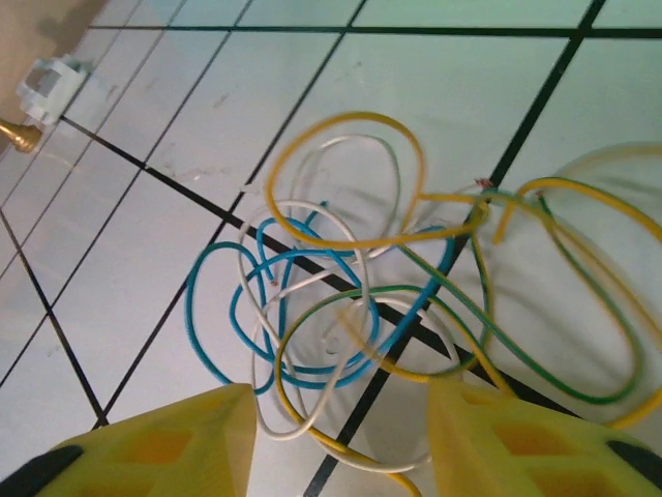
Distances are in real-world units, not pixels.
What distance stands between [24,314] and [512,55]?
0.296 metres

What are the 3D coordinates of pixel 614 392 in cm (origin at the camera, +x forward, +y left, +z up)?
(8.4, -5.9, -2.9)

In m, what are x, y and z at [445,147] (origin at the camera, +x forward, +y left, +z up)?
(0.130, -0.037, 0.034)

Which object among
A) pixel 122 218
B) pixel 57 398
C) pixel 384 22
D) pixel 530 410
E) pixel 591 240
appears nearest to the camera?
pixel 530 410

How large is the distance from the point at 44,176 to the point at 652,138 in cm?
39.2

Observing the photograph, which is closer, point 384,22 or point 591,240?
point 591,240

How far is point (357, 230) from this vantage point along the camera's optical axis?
0.136 metres

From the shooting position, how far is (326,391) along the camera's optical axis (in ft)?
0.355

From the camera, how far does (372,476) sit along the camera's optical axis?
0.338 feet

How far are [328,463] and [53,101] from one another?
1.316 feet

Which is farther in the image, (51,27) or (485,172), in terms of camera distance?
(51,27)

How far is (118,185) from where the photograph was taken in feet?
0.819

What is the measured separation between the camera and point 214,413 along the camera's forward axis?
0.075m

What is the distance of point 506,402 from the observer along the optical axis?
7.7cm

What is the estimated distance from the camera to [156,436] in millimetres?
71

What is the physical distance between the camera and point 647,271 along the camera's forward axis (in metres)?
0.088

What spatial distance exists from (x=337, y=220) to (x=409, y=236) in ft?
0.072
